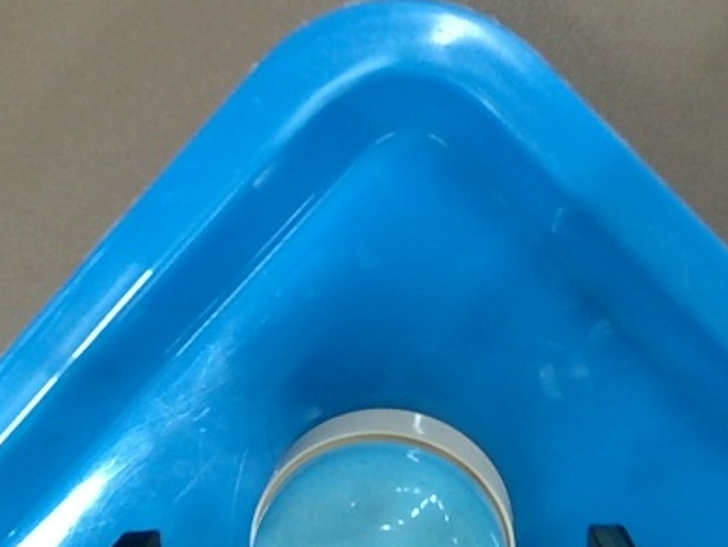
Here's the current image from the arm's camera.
<question>What's the camera's distance to the blue bell @ 384,544?
[A] 42 millimeters
[B] 130 millimeters
[C] 61 millimeters
[D] 89 millimeters</question>
<answer>B</answer>
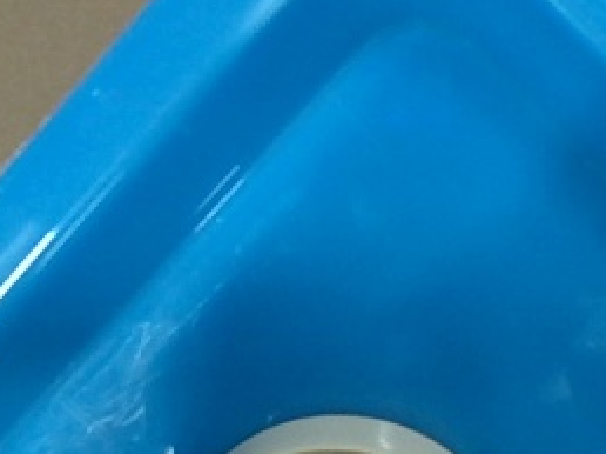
<question>What's the camera's distance to pixel 229,431?
[A] 164 millimeters
[B] 81 millimeters
[C] 40 millimeters</question>
<answer>A</answer>
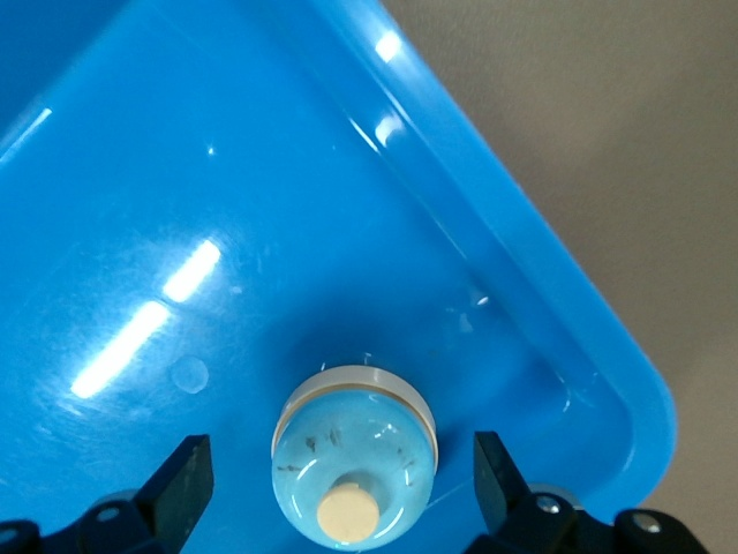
<question>What's the camera's distance to the light blue bell @ 352,462?
[A] 69 millimeters
[B] 98 millimeters
[C] 139 millimeters
[D] 197 millimeters</question>
<answer>C</answer>
